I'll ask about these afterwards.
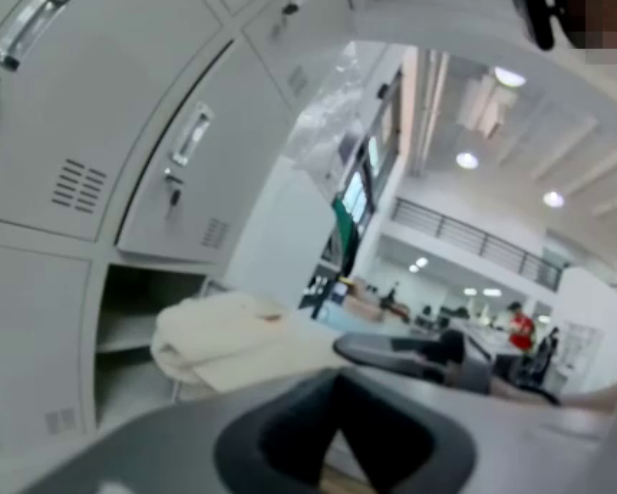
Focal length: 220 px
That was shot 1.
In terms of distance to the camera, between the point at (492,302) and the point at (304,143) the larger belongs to the point at (492,302).
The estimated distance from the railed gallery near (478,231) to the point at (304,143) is 6.19 m.
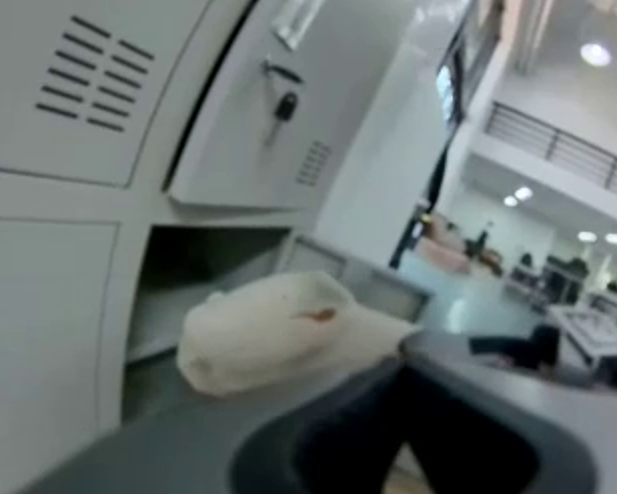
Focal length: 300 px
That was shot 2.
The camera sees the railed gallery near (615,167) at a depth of 3.60 m.
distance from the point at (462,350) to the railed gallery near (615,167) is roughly 6.68 m
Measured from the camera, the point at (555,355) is 0.17 m away.
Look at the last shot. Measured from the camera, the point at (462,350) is 0.20 m away.
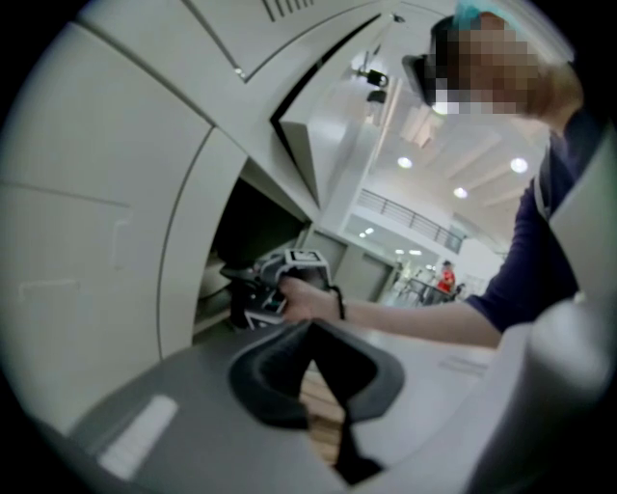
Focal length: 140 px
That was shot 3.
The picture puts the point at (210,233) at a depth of 0.08 m.
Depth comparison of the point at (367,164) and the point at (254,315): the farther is the point at (367,164).
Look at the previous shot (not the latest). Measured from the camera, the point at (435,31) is 0.70 m away.
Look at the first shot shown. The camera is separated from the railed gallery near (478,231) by 4.88 m.
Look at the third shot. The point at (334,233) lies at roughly 0.32 m from the camera.
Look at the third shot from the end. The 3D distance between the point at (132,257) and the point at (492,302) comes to 6.85 m.
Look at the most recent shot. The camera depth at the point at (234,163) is 0.07 m.
